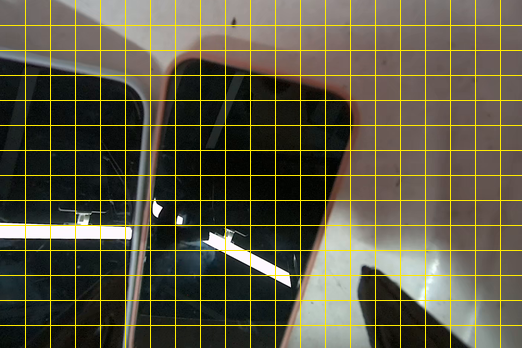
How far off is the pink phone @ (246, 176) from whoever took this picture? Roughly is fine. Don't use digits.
four inches
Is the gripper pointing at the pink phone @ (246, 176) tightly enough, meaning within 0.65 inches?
no
